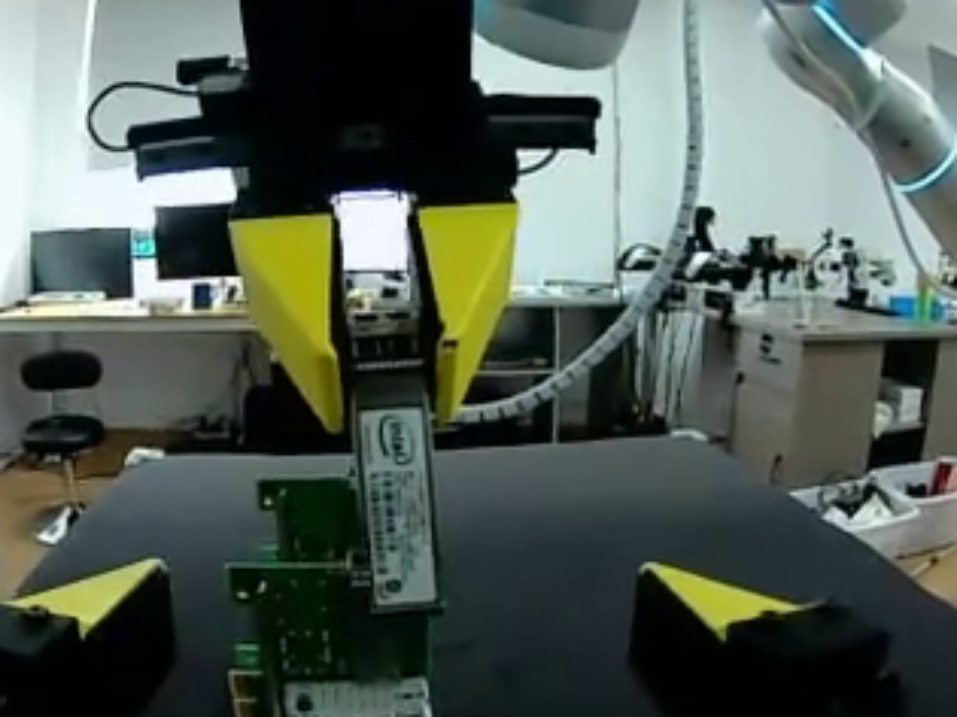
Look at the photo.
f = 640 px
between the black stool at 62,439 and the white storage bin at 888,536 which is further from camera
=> the black stool
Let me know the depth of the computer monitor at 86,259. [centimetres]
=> approx. 290 centimeters
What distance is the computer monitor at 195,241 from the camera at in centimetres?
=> approx. 267 centimeters
